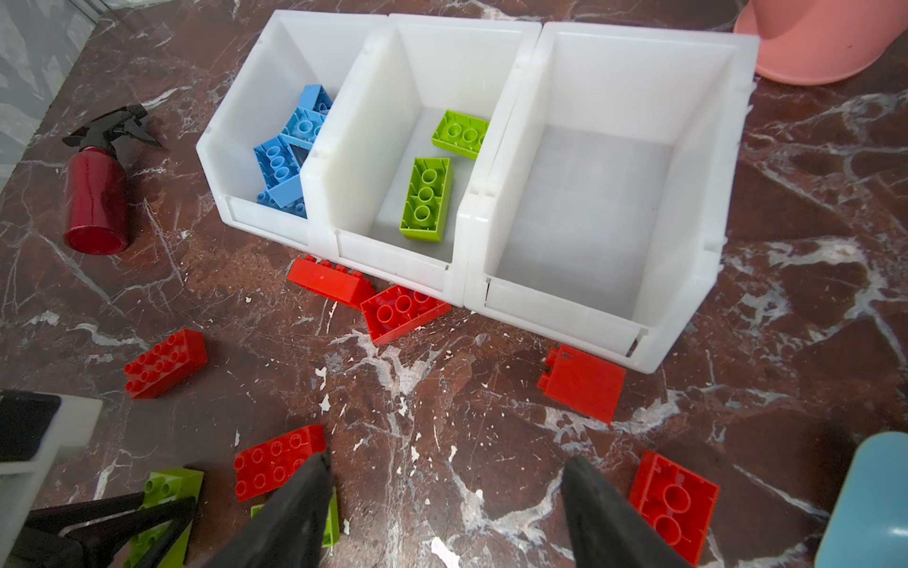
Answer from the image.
If this photo were flipped top-to-bottom, would the glossy studded lime lego at (336, 531) be to the right or left of the lime green lego at (171, 483)?
Right.

Suppose the image is mirrored top-to-bottom; is the blue lego at (304, 125) then positioned higher in it than the lime green lego at (171, 483)?
No.

Would turning the camera right swing it away from or toward the blue lego at (304, 125)?
Away from.

Which direction word would mislead someone about where the glossy studded lime lego at (336, 531) is relative to the lime green lego at (171, 483), left or right?
Left.

To set a cup down as far from the blue lego at (304, 125) as possible, which side of the image should it go on, left or right?
Right.

If you scatter-plot the objects' pixel coordinates on matplotlib's default y-up axes without inverting them, which of the lime green studded plastic brick at (423, 219) or the glossy studded lime lego at (336, 531) is plotted higher?
The glossy studded lime lego.

